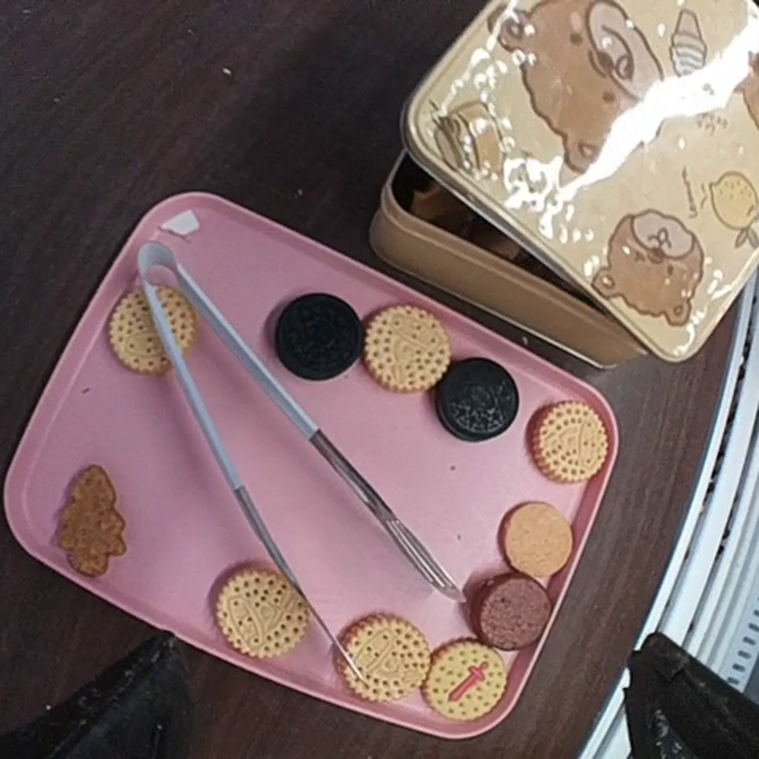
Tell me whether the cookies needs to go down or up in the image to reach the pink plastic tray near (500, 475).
down
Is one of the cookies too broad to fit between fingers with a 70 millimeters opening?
no
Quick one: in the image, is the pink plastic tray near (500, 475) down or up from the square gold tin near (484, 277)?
down
